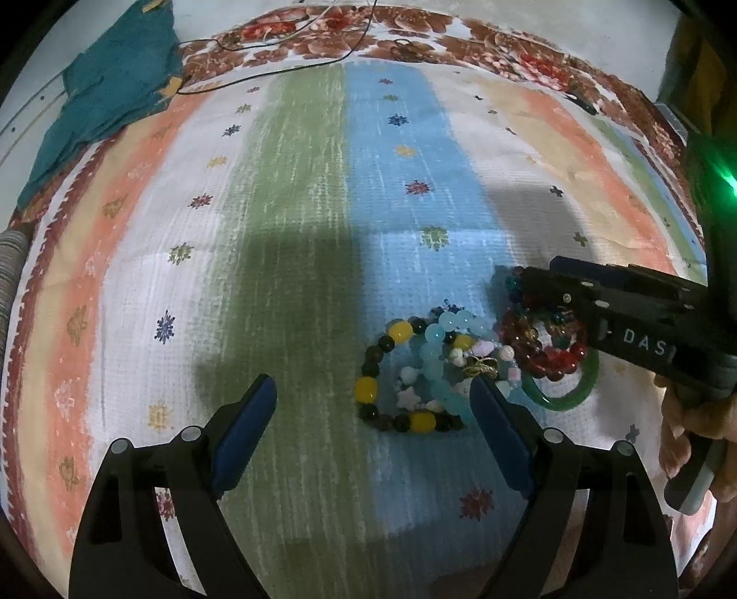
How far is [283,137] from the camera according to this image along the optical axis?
0.790ft

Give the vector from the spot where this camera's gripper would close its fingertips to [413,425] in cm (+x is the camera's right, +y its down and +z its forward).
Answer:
(2.2, 3.0, 1.0)

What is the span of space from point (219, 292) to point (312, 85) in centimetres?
32.4

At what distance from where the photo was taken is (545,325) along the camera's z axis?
0.552 ft

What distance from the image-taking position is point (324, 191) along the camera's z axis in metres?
0.210

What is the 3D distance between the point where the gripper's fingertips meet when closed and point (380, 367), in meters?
0.026

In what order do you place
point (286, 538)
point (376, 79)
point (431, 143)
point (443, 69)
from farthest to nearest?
point (443, 69)
point (376, 79)
point (431, 143)
point (286, 538)

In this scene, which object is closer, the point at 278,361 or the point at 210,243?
the point at 278,361

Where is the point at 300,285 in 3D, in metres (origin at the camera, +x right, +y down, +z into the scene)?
(-0.046, -0.011, 0.174)

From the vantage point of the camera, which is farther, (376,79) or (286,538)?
(376,79)

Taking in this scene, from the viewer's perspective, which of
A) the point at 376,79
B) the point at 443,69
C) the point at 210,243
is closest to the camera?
the point at 210,243

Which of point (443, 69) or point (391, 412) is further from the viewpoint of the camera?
point (443, 69)

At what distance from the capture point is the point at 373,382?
14.5 centimetres

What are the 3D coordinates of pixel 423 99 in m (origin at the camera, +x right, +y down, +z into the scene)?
(0.064, -0.264, 0.292)

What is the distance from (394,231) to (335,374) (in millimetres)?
106

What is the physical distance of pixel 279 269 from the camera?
0.583 ft

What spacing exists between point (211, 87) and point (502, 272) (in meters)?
0.520

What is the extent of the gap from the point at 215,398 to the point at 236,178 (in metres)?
0.184

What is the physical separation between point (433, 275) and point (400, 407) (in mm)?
86

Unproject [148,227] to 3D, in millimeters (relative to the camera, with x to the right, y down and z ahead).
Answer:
(-200, -68, 186)

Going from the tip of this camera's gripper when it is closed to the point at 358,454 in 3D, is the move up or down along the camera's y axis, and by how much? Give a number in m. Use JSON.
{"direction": "down", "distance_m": 0.044}

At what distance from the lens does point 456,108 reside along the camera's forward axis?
28.8 cm

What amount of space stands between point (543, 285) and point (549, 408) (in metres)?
0.078

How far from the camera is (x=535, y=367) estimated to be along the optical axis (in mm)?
144

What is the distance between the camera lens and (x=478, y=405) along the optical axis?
0.341ft

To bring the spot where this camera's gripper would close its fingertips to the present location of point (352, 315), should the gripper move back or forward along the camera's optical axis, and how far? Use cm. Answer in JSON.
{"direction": "forward", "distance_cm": 3.8}

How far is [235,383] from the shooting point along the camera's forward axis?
0.142 meters
